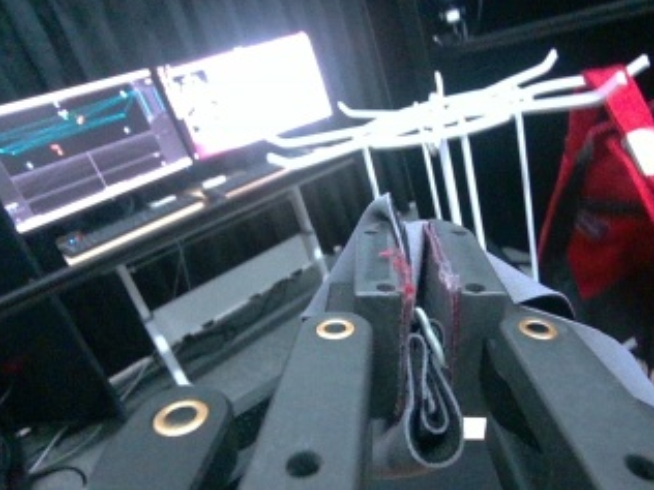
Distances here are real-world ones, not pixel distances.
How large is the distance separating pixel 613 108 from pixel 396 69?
1.463 meters

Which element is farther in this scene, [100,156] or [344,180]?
[344,180]

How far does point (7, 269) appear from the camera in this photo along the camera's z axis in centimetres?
145.7

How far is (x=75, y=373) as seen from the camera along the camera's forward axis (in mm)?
1597

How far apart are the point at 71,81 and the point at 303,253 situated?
3.833 feet

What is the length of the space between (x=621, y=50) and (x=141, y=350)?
7.252 feet

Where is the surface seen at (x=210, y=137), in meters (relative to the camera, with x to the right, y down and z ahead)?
(-0.434, -0.405, 1.726)

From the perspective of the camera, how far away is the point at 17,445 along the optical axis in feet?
6.012

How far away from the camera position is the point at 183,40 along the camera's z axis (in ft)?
6.809

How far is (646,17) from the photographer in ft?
3.460

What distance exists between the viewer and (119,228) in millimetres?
1491

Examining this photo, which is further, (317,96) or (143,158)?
(317,96)

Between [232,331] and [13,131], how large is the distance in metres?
1.227

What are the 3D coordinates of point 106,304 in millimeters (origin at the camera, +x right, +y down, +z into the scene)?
(-966, 265, 2065)

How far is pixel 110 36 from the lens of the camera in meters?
1.933

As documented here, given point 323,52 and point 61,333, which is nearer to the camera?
point 61,333

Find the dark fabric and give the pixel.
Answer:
(417, 338)

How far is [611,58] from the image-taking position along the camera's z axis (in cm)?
117.1
